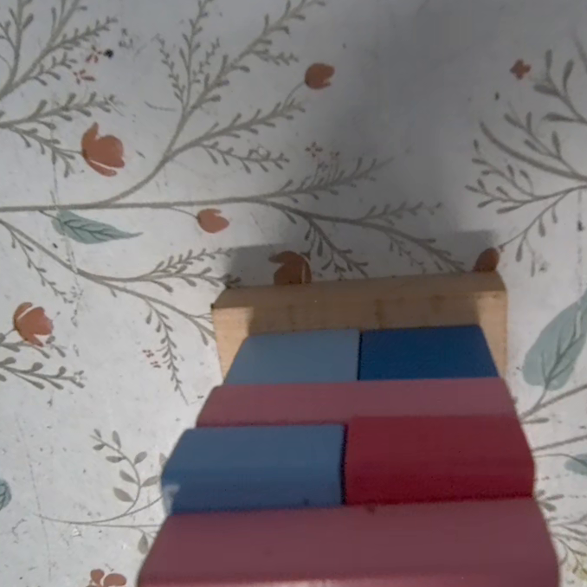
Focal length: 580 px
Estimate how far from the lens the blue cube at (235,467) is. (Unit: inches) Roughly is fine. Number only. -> 4
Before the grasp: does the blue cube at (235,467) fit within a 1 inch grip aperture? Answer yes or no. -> Yes.
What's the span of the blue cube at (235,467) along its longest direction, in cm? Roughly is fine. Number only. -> 3
